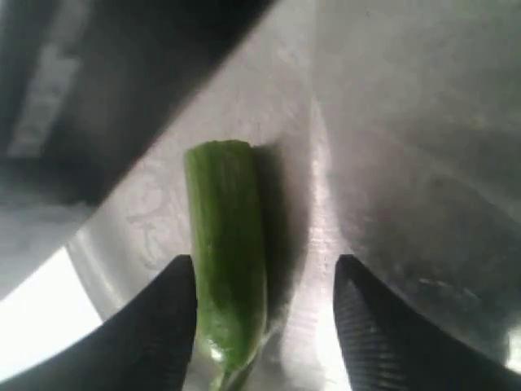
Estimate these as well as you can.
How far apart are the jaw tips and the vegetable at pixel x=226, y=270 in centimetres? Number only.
1.5
